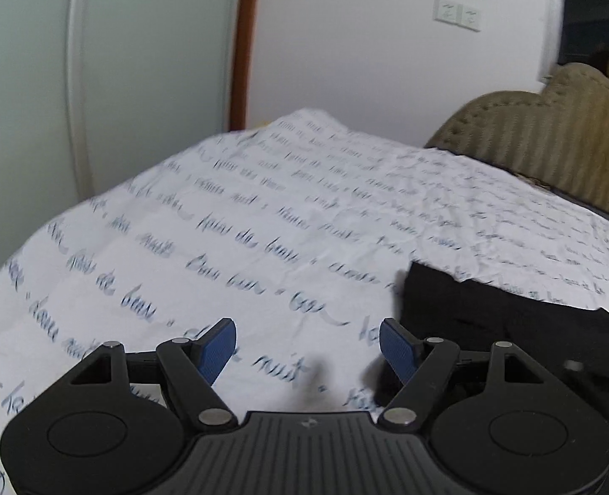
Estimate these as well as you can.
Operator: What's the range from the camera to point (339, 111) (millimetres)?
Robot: 1251 mm
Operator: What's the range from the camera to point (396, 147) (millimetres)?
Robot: 702 mm
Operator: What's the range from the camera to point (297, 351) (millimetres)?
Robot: 216 mm
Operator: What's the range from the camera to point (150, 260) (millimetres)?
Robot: 266 mm
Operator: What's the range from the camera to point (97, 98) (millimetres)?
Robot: 641 mm
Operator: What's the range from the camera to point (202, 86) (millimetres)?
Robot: 1021 mm
